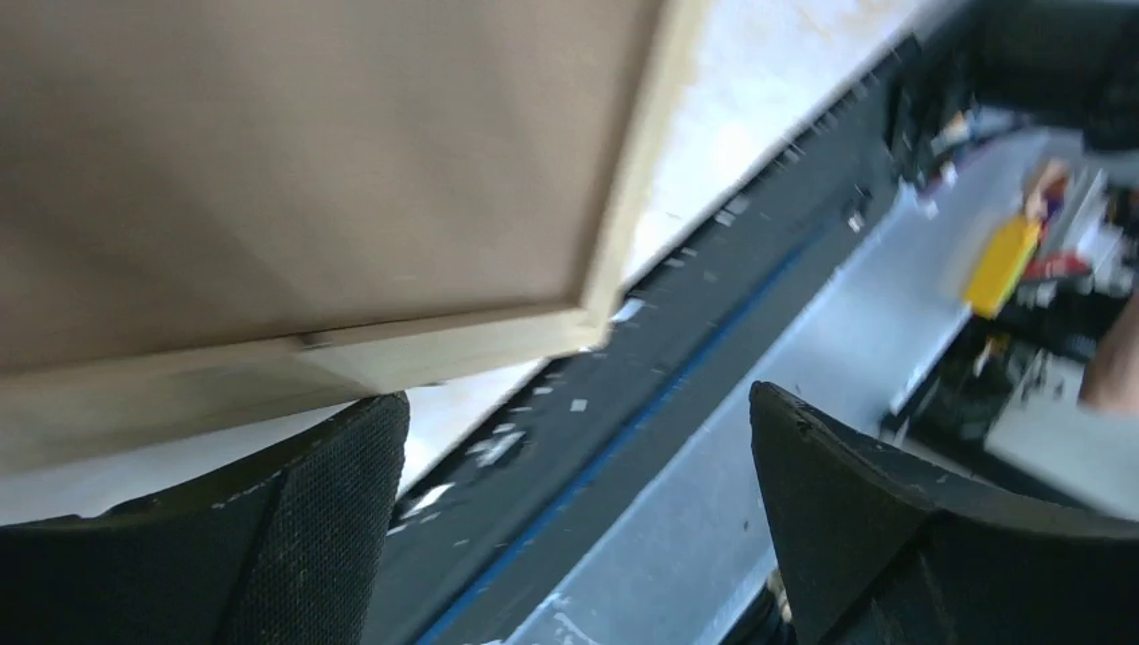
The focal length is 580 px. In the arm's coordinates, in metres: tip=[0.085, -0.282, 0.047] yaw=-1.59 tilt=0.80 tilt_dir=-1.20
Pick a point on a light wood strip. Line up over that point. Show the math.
Light wood strip: pixel (445, 352)
Going straight down, the gripper lands at: (497, 340)
Error right in the picture ~ -0.017 m
Error up in the picture ~ 0.004 m
Picture right, in the arm's axes = (cos(yaw), sin(yaw)) = (cos(-1.59), sin(-1.59)) = (-0.019, -1.000)
Picture up, in the arm's axes = (-sin(yaw), cos(yaw)) = (1.000, -0.019)
Move = error right * picture right + error up * picture up = -0.017 * (-0.019, -1.000) + 0.004 * (1.000, -0.019) = (0.004, 0.017) m
Target = tip + move = (0.085, -0.282) + (0.004, 0.017) = (0.089, -0.265) m
Distance to move = sqrt(0.004**2 + 0.017**2) = 0.017 m
Lined up to begin with (within 0.02 m)? 0.017 < 0.02, so yes
